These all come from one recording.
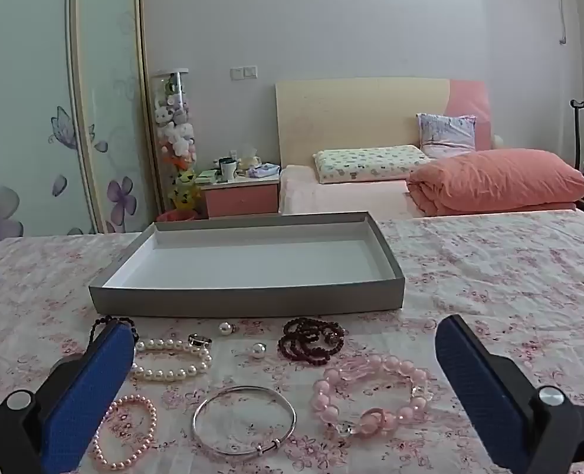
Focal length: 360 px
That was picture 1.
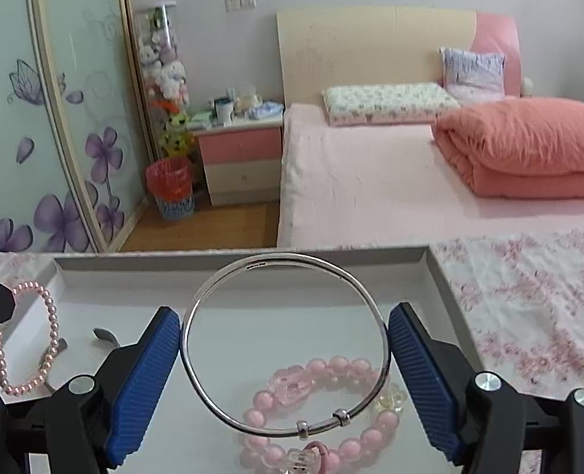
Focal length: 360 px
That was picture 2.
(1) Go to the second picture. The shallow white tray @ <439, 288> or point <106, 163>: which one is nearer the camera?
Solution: It's the shallow white tray @ <439, 288>.
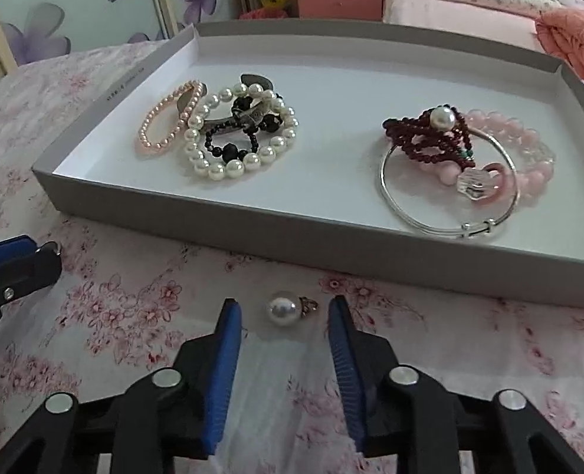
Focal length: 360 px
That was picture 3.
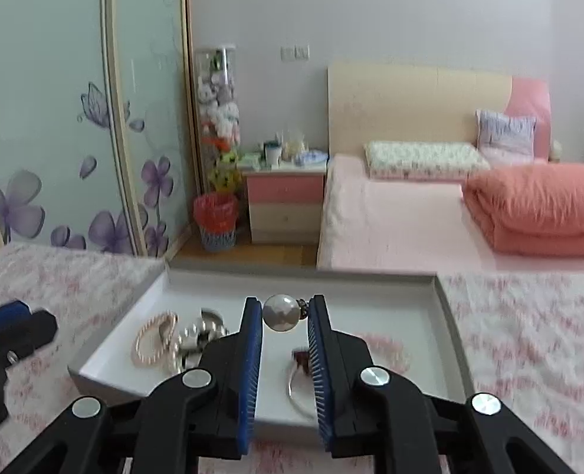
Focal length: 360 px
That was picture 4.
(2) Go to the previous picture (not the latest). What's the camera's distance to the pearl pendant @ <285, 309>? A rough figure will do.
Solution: The pearl pendant @ <285, 309> sits about 13cm away.
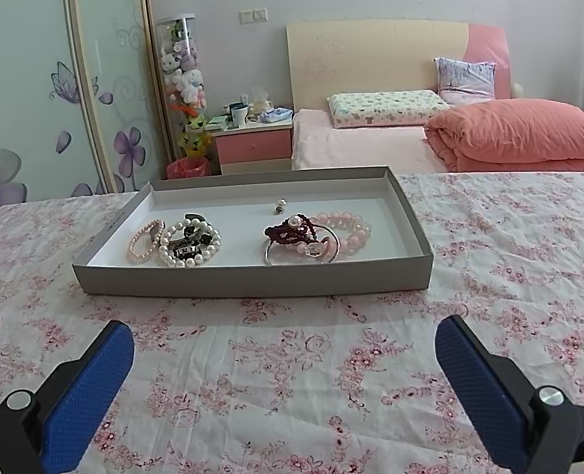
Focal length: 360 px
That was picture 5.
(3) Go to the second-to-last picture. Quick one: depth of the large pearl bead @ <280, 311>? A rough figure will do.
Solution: Somewhere near 12cm.
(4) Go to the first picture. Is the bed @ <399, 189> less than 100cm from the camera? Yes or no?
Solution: no
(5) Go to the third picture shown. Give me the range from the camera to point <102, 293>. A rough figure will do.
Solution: It's 15cm away.
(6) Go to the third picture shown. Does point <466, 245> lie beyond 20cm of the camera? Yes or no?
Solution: no
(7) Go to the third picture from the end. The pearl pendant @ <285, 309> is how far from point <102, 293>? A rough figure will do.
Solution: ~9cm
